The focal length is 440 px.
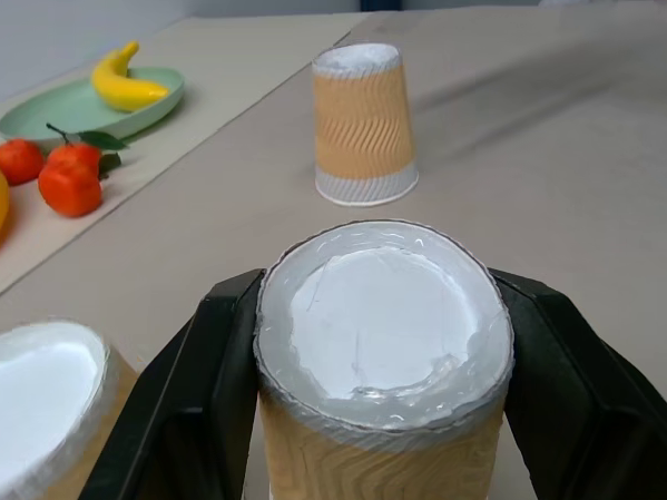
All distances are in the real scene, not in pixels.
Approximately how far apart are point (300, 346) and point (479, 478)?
0.044 metres

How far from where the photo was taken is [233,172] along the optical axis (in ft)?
1.133

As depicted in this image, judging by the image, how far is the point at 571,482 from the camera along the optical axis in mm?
65

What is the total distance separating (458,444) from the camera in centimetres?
7.1

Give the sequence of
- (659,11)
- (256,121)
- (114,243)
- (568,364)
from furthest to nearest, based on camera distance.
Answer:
(659,11)
(256,121)
(114,243)
(568,364)

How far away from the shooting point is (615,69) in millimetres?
400

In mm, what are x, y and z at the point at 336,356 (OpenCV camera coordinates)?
(0, 19, 78)

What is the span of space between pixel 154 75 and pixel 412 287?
53.5 cm

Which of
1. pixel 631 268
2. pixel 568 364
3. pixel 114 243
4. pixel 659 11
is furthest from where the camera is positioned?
pixel 659 11

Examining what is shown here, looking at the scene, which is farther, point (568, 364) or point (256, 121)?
point (256, 121)

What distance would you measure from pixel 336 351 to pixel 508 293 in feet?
0.121

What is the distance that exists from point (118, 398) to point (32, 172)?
0.354m

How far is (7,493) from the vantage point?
84 millimetres

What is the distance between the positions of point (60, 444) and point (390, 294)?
7.5 cm

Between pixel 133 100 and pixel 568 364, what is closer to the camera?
pixel 568 364

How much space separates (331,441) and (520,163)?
279mm

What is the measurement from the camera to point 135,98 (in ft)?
1.448

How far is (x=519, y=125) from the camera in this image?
343 millimetres

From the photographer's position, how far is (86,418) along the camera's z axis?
0.094 meters

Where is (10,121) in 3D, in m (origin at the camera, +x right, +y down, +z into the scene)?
(-0.336, -0.134, 0.450)

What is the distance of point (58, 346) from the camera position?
0.109 meters

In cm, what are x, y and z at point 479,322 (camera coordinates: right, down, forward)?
(2.7, 1.3, 8.1)

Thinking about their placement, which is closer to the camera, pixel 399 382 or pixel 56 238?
pixel 399 382
